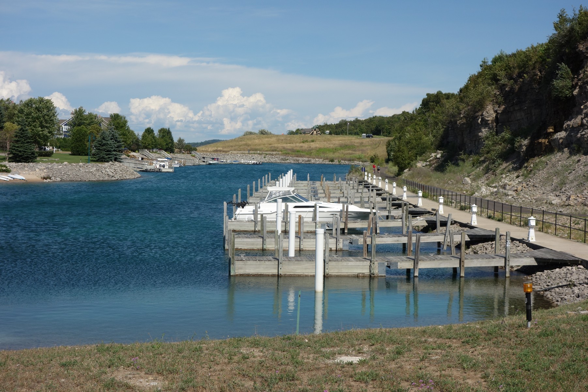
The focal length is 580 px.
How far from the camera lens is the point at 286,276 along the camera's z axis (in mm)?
22297

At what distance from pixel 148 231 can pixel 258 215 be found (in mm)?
8639

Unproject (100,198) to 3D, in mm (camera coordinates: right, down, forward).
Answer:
(-21402, 288, 63688)

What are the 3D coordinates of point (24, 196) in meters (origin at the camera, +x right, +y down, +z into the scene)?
(-29.32, 0.11, 62.75)

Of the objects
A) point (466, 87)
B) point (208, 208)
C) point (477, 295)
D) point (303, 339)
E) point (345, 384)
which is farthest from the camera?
point (466, 87)

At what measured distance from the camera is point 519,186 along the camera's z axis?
4169 cm

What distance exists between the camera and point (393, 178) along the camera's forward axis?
236ft

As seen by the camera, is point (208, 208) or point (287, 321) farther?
point (208, 208)

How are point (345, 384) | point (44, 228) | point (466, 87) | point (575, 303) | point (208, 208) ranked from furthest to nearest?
point (466, 87) > point (208, 208) > point (44, 228) > point (575, 303) > point (345, 384)

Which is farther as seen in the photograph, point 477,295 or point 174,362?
point 477,295

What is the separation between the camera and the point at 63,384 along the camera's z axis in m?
9.02

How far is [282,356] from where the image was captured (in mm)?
10406

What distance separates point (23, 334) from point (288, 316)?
7339mm

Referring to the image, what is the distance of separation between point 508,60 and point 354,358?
185 ft

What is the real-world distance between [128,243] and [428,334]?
24.7 metres

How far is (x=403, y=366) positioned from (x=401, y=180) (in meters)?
53.7

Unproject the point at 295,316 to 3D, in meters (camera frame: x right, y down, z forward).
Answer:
(0.04, 3.61, 17.27)

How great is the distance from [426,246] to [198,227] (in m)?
16.6

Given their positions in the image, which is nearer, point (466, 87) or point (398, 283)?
point (398, 283)

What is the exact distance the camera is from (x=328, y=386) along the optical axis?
28.8ft

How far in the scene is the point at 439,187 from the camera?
180 feet

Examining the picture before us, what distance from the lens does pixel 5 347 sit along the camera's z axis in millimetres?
14023

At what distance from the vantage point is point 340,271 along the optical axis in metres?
22.3
